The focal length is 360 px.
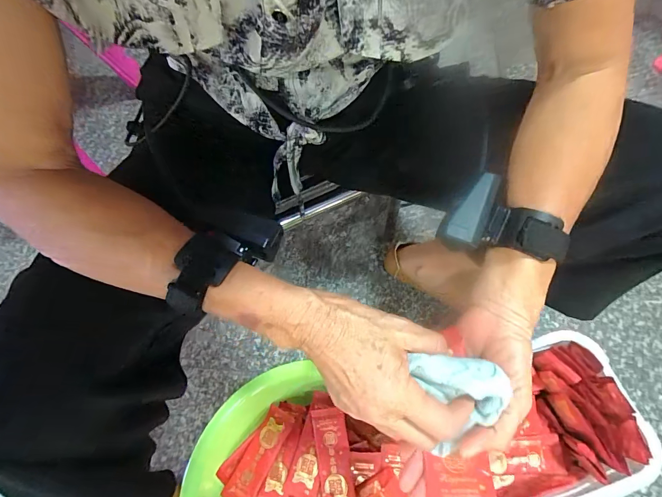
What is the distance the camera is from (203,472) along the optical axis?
1.539 feet

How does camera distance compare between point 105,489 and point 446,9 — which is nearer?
point 446,9

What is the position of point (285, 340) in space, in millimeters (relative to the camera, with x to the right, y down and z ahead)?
(-33, 67, 257)

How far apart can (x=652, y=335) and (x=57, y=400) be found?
2.637ft

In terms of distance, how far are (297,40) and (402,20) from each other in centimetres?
7.3

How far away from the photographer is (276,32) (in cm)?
24.8

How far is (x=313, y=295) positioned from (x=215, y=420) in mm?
341

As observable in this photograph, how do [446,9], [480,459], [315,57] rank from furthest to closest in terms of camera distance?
[315,57]
[480,459]
[446,9]

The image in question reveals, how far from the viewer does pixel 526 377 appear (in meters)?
0.262

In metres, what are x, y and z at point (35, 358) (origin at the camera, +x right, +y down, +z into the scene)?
(-0.208, 0.078, 0.250)

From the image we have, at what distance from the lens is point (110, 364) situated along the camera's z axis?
28.8 cm

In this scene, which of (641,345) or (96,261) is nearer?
(96,261)

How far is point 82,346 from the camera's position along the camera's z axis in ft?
0.908

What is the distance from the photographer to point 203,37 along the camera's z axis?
0.254m

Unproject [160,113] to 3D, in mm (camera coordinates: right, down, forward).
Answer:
(-197, -156, 418)

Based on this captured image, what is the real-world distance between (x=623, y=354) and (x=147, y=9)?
76.1 cm

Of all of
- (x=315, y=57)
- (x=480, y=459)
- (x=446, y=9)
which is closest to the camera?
(x=446, y=9)

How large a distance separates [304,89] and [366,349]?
0.250 meters

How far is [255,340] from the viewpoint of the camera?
0.623 metres

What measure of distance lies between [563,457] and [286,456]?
1.220 ft

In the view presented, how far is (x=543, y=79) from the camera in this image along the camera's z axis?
30.2cm

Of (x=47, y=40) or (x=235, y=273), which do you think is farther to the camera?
(x=47, y=40)

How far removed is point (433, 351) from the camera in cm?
25.4
